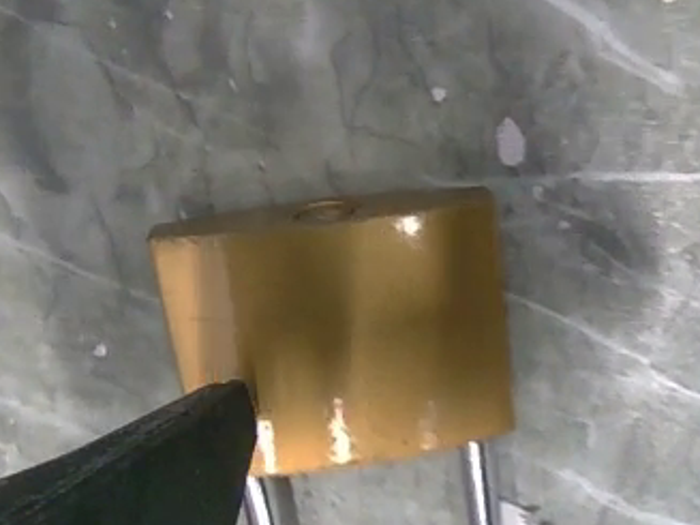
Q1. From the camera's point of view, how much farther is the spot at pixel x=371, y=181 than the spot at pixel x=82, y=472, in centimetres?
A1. 5.8 centimeters

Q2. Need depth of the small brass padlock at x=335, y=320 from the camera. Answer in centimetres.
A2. 15.1 centimeters

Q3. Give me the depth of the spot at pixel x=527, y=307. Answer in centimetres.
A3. 17.5 centimeters

